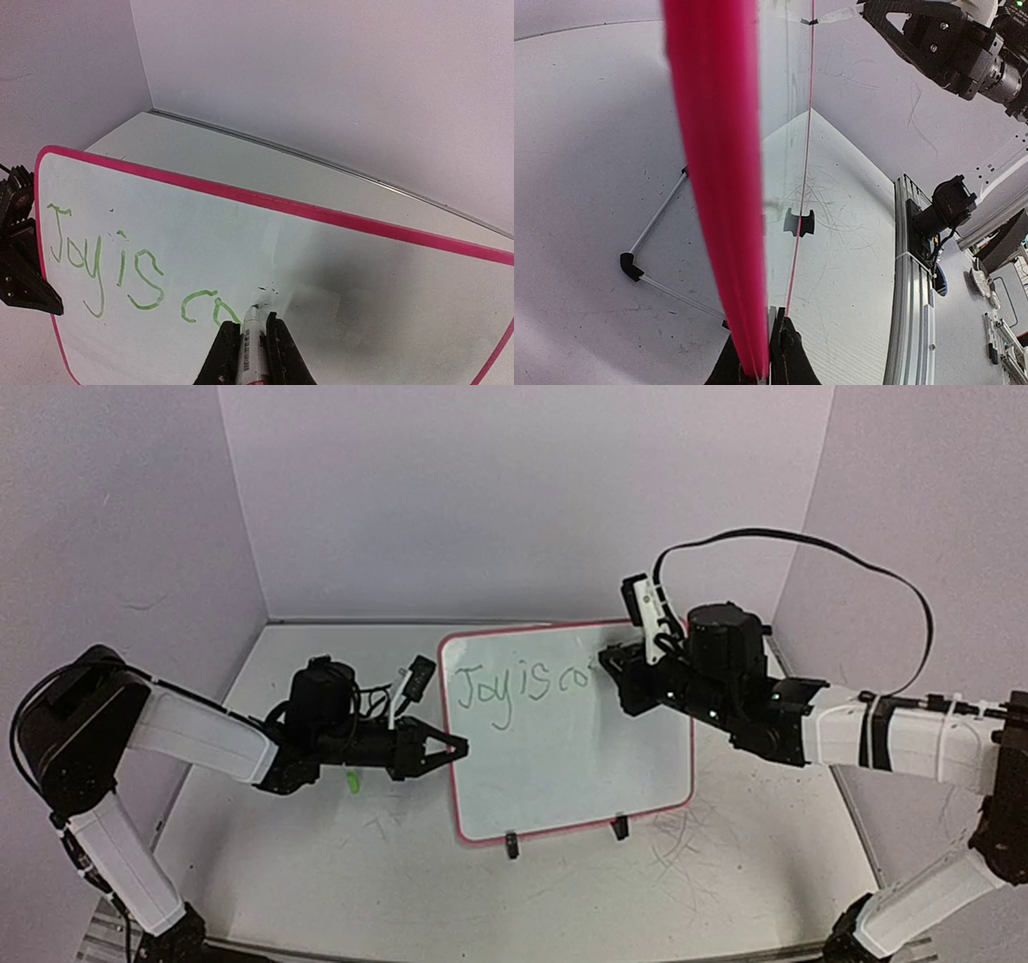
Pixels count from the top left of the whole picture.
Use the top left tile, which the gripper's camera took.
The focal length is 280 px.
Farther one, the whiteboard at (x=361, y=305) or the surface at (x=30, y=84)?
The surface at (x=30, y=84), I'd say.
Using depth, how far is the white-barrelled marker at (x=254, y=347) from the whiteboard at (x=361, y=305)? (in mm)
It's about 73 millimetres.
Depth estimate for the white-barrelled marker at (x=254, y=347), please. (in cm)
Maybe 7.7 centimetres.
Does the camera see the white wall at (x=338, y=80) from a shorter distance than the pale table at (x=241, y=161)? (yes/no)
yes
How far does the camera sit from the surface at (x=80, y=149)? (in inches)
Its depth is about 26.3 inches.
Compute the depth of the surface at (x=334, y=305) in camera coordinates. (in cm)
Roughly 13.0 centimetres from the viewpoint.
